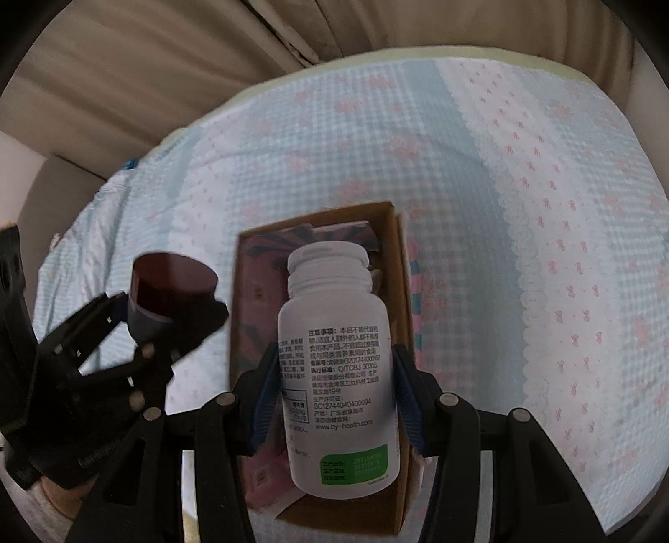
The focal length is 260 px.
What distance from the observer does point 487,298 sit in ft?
0.805

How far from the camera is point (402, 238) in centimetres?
20.5

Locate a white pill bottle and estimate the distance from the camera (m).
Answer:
(336, 363), 0.086 m

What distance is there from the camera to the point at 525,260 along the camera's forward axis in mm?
236

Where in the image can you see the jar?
(165, 288)

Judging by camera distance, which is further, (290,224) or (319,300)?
(290,224)

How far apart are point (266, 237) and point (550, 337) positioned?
0.336 m

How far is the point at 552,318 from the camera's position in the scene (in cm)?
20.9

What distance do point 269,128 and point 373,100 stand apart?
21.0 cm

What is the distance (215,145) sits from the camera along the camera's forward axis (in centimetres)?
48.6

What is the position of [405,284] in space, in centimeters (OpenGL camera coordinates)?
(5.5, -0.3, -19.6)

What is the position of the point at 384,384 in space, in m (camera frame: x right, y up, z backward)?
(0.019, -0.040, -0.091)

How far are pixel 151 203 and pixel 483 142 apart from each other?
2.452 ft

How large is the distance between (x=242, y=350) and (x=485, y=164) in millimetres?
368

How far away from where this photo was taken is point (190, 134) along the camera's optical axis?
1.824 feet

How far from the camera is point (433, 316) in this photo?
0.262 m

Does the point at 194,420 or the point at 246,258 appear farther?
the point at 246,258

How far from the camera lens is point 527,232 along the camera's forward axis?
240mm

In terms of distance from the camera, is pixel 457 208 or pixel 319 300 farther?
pixel 457 208
